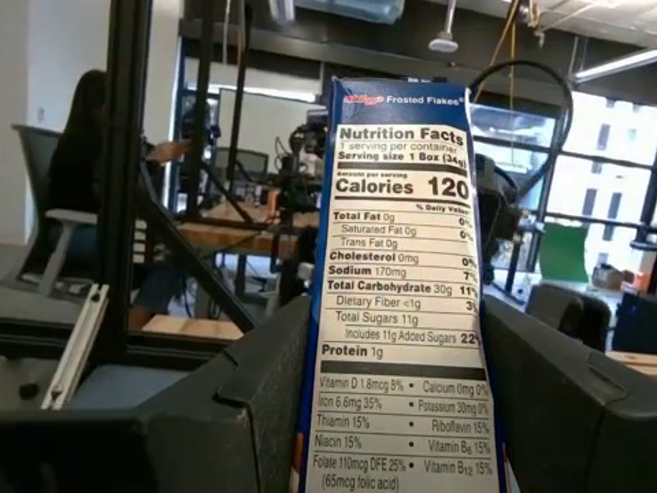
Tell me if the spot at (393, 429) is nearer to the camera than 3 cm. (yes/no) no
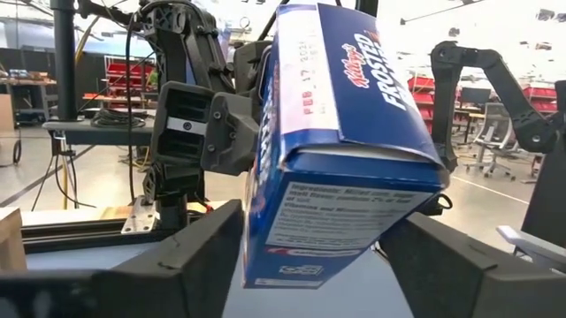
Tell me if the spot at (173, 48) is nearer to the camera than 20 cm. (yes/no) no
